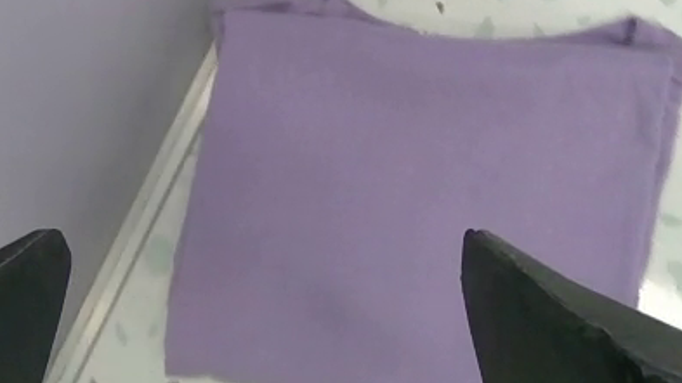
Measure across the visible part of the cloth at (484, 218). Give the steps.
Physical span ~ 25.2 cm
Edges: (197, 174), (648, 244)
Span in the image = sqrt((648 - 197)**2 + (244 - 174)**2) = 456 px
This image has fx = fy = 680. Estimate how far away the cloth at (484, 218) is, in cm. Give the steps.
Depth = focal length * physical span / span in the image = 680 * 25.2 / 456 = 37.6 cm
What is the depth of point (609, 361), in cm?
8.0
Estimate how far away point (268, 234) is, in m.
0.394
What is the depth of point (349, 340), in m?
0.377
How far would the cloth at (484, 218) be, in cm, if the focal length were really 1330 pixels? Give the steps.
Depth = focal length * physical span / span in the image = 1330 * 25.2 / 456 = 73.5 cm
